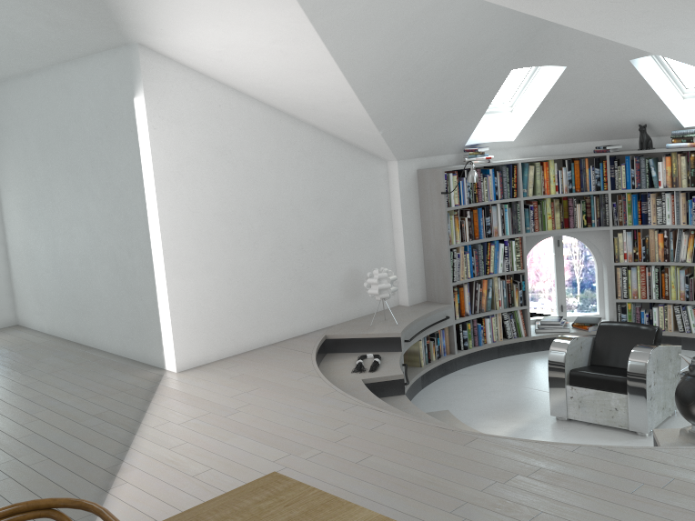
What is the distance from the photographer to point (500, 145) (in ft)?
27.9

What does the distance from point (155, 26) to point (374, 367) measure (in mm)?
3167

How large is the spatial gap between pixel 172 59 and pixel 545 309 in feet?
67.4

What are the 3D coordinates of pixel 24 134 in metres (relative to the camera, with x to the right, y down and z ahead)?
(-3.21, -1.26, 8.01)

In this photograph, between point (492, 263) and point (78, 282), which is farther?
point (492, 263)

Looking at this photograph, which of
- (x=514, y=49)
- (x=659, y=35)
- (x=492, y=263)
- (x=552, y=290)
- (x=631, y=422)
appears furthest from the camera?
(x=552, y=290)

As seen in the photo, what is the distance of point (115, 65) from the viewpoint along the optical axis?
21.1 feet

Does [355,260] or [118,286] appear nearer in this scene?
[118,286]

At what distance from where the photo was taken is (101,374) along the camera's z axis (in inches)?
264

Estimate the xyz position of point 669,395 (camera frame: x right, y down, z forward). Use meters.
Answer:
(2.56, 1.07, 6.41)

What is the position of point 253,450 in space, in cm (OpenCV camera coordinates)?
(-55, 111, 478)

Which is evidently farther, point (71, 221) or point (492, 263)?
point (492, 263)

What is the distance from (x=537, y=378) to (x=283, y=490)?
18.9ft

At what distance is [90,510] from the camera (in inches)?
101

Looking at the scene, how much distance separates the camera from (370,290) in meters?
7.40

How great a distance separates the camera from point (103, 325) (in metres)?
7.40

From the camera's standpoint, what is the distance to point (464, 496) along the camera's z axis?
3.95m

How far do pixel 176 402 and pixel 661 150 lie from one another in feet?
17.4

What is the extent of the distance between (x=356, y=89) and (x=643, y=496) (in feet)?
11.9

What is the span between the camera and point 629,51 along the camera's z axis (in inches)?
279

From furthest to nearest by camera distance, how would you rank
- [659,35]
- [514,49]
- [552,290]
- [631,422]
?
[552,290] > [514,49] > [631,422] > [659,35]

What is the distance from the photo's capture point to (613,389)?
20.6 ft

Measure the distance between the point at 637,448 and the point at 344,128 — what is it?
3.97 metres
